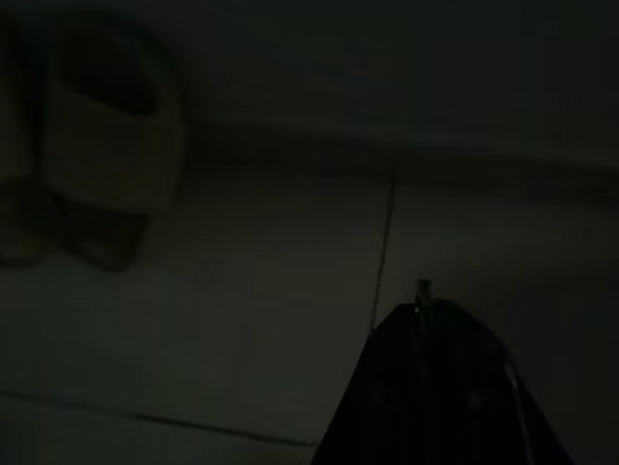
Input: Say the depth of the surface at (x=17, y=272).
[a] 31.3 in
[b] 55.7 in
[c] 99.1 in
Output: a
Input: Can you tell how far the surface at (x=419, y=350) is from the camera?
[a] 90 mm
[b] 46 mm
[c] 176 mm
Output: a
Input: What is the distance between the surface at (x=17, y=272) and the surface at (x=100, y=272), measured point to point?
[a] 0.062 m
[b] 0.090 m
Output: b
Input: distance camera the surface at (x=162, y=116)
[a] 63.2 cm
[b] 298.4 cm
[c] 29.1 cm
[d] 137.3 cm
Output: a
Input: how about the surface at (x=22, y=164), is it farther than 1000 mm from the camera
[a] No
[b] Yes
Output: a
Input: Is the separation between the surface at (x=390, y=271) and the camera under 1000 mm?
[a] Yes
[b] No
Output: a
